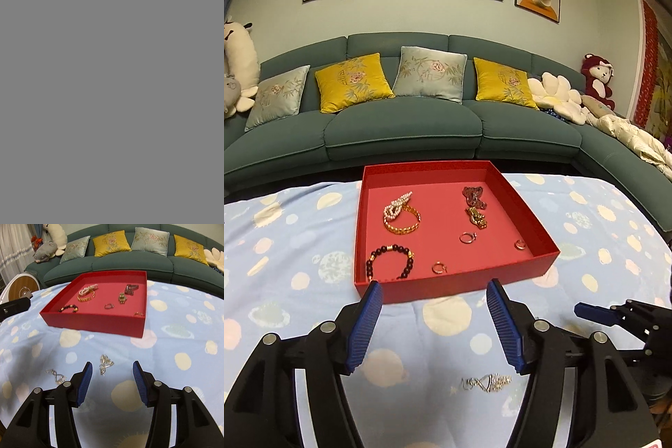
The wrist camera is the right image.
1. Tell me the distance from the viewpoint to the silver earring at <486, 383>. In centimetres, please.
16.6 cm
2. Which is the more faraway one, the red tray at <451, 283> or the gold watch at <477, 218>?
the gold watch
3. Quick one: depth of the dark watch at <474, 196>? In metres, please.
0.366 m
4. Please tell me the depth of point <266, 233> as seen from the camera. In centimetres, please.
26.8 cm
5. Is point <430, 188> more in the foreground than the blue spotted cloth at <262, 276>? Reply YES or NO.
NO
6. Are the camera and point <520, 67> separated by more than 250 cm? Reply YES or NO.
NO
